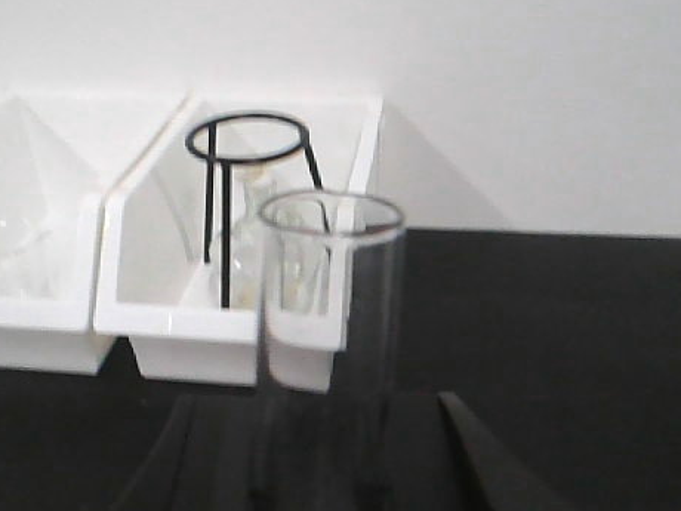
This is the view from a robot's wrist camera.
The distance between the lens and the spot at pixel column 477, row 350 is 495 mm.
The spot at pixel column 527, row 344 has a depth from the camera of 499 mm.
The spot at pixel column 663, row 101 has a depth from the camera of 561 mm.
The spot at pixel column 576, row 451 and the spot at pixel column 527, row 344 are 94 mm apart.
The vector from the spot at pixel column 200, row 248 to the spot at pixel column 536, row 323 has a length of 261 mm.
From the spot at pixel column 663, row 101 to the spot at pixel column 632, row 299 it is 152 mm.
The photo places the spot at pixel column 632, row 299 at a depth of 541 mm.
